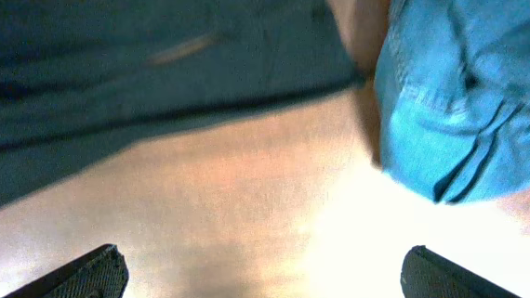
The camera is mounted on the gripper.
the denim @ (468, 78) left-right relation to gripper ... right
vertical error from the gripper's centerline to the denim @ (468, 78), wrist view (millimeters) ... up: 2
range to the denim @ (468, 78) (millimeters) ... 358
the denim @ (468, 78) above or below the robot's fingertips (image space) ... above
